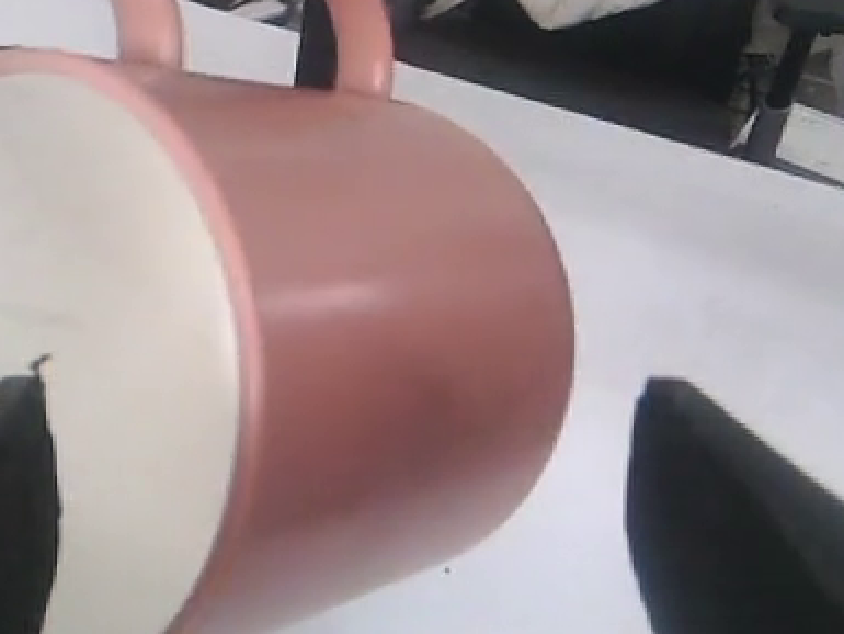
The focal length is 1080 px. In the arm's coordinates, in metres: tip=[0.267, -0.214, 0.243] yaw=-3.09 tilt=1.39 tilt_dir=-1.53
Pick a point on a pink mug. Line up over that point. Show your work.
Pink mug: at (382, 323)
Spot straight below the gripper: (343, 504)
Error right in the picture ~ 0.004 m
Error up in the picture ~ 0.019 m
Picture right, in the arm's axes = (cos(yaw), sin(yaw)) = (cos(-3.09), sin(-3.09)) = (-0.999, -0.052)
Picture up, in the arm's axes = (-sin(yaw), cos(yaw)) = (0.052, -0.999)
Move = error right * picture right + error up * picture up = 0.004 * (-0.999, -0.052) + 0.019 * (0.052, -0.999) = (-0.003, -0.019) m
Goal = tip + move = (0.267, -0.214) + (-0.003, -0.019) = (0.264, -0.233) m
Distance to move = sqrt((-0.003)**2 + (-0.019)**2) = 0.019 m
Lined up already (within 0.02 m)? 0.019 < 0.02, so yes
